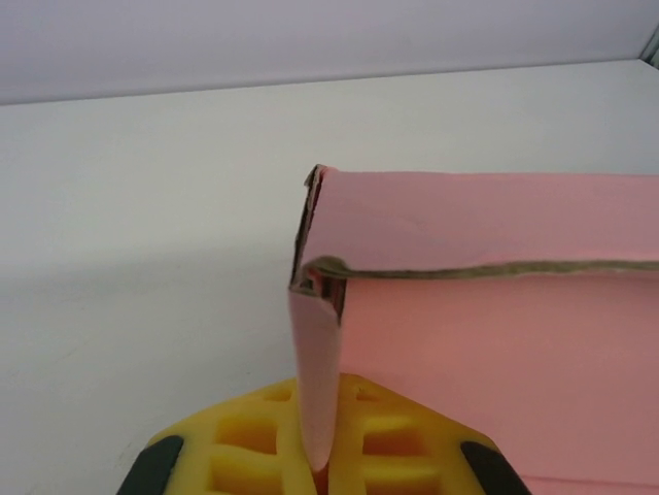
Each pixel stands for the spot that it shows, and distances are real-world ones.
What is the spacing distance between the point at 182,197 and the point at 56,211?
10.1 centimetres

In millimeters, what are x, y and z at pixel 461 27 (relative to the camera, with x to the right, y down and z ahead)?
(181, -293, 533)

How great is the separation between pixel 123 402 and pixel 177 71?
395 millimetres

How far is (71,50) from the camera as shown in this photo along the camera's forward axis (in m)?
0.439

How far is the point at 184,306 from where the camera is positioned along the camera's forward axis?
0.913 feet

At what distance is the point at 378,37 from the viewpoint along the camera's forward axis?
1.688ft

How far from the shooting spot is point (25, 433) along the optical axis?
219mm

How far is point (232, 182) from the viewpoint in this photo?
367 mm

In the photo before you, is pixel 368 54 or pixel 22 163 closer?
pixel 22 163

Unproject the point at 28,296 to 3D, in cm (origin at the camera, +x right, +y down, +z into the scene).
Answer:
(-20.6, 3.4, 27.6)

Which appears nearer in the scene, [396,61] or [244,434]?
[244,434]

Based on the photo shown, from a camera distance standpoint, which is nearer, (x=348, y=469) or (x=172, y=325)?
(x=348, y=469)

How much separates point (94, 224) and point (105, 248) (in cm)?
3.0

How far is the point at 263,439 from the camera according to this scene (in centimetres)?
7.2

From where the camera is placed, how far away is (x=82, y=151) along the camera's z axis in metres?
0.384

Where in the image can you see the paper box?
(484,227)

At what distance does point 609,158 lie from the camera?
1.415 ft

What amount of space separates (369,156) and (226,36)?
231mm
